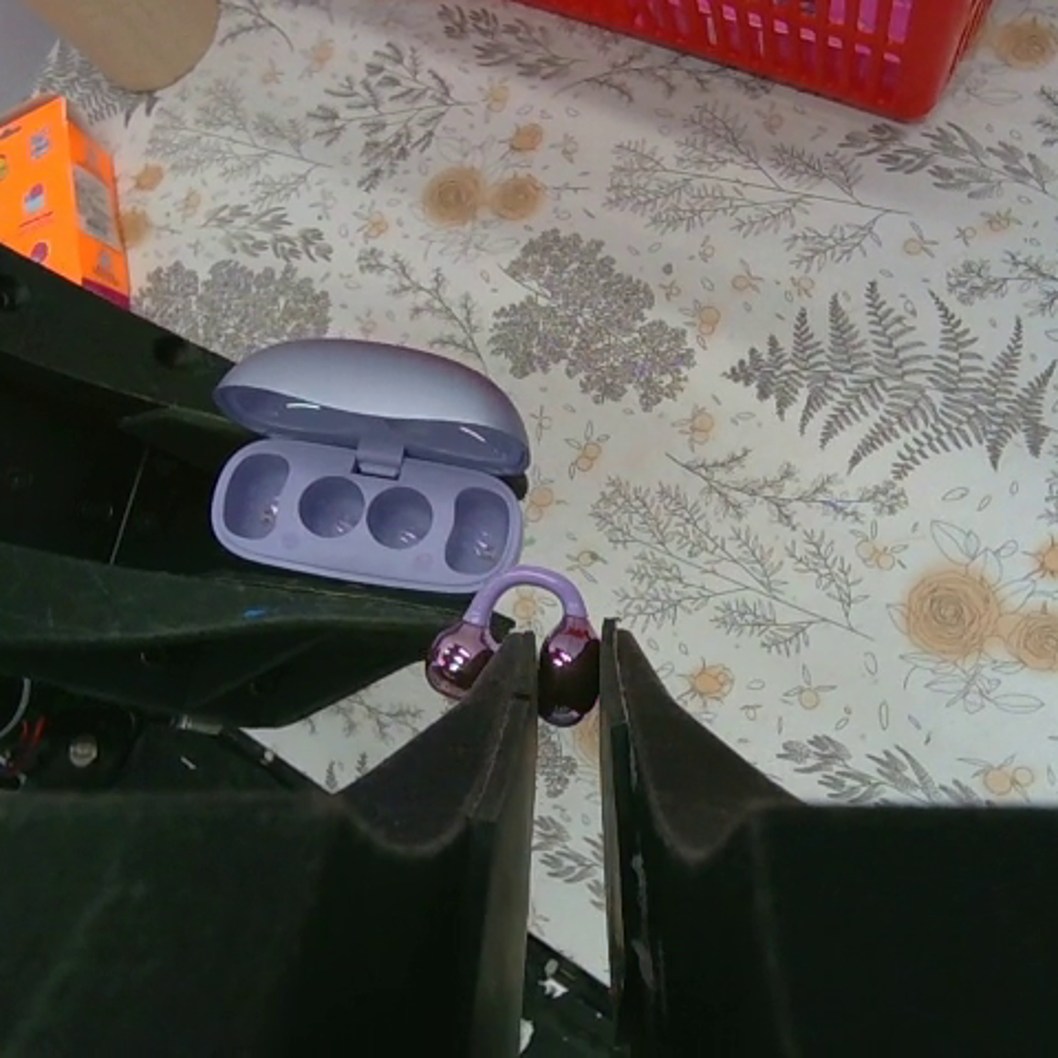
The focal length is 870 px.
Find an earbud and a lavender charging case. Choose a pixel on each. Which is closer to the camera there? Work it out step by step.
Earbud: at (461, 649), depth: about 14.6 cm
Lavender charging case: at (369, 483), depth: about 17.7 cm
Compare the depths: 14.6 < 17.7
Closer: earbud
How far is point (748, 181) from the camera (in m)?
0.47
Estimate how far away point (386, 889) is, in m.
0.04
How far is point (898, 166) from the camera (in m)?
0.45
